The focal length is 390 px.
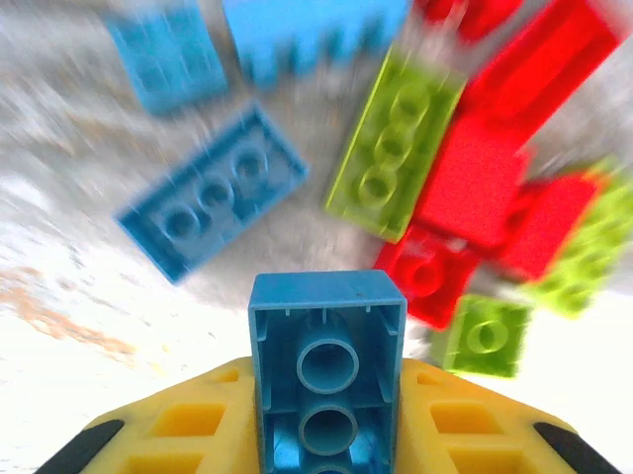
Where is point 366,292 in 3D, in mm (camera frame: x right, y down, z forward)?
(9, 11, 79)

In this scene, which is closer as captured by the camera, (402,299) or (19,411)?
(402,299)

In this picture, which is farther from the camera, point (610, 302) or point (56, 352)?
point (610, 302)

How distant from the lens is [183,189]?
0.138 meters

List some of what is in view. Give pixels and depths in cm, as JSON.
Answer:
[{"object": "green brick", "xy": [396, 142], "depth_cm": 14.6}, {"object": "loose blue brick", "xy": [214, 192], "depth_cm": 13.9}]

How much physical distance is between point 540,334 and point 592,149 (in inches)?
3.54

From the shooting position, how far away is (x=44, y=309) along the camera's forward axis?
15.4 cm

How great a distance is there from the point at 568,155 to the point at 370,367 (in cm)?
15.2

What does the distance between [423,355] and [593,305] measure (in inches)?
3.44

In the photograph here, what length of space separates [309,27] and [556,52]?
98 millimetres

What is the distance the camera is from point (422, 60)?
16.5 centimetres

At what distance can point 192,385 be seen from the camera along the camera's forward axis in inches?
3.00

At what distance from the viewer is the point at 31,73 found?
147 mm

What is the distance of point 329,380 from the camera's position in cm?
8.1

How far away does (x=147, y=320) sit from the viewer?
0.159m

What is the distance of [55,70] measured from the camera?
148mm

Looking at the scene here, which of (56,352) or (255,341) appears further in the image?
(56,352)

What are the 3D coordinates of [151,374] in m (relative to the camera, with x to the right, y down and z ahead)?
(-0.071, 0.057, 0.161)
